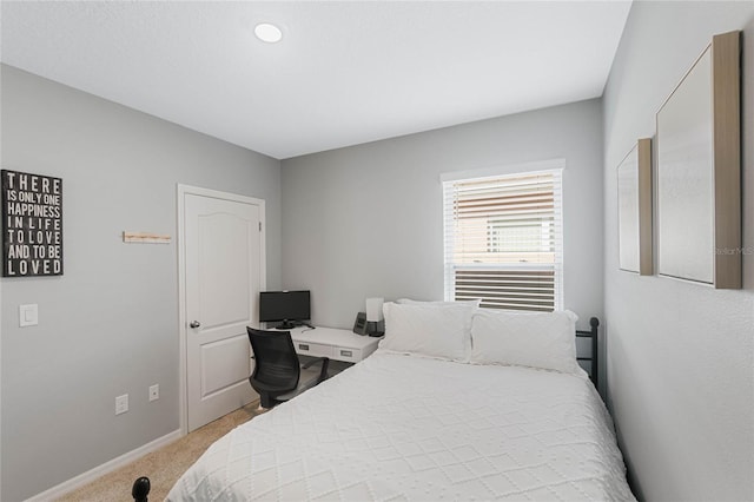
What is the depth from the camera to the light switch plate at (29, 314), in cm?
204.3
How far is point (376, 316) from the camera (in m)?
3.23
